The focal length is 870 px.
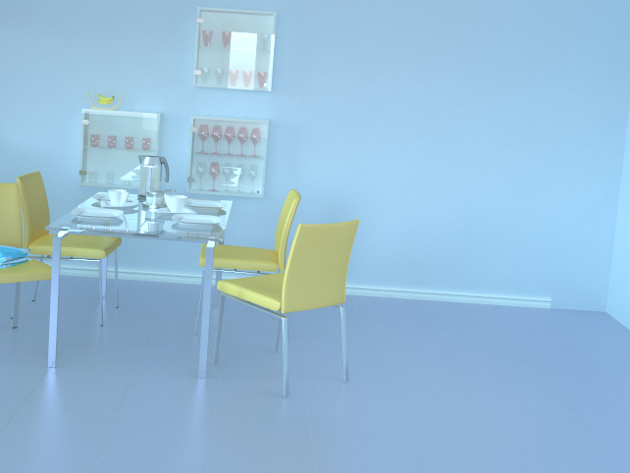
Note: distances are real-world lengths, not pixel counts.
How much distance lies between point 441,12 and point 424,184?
1017 mm

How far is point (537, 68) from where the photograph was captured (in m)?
5.17

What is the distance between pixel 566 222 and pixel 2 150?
134 inches

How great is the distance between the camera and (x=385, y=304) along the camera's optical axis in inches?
203

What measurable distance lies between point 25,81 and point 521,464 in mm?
3516

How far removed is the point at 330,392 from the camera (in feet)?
11.9

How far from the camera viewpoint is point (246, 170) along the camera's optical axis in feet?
16.5

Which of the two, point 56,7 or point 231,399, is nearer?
point 231,399

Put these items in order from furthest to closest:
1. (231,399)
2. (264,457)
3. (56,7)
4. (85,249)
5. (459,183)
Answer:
(459,183)
(56,7)
(85,249)
(231,399)
(264,457)

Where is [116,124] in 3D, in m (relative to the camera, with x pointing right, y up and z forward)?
(-1.15, 0.65, 4.93)

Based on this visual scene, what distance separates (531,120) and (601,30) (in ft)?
2.12

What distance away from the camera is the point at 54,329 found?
3.57 meters

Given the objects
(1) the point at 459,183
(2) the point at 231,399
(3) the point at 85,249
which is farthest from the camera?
(1) the point at 459,183

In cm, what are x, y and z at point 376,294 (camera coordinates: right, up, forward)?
(37, -35, 534)

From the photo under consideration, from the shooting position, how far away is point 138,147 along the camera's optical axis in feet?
16.3

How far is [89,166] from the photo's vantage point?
4960mm

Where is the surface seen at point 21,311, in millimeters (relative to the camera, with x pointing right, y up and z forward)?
(-1495, -384, 4360)

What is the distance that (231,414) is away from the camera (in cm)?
328

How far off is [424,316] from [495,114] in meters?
1.27

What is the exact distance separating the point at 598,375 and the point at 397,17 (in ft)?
7.43

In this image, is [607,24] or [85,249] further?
[607,24]

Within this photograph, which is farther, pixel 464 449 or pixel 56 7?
pixel 56 7

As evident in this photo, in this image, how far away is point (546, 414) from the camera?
3597mm
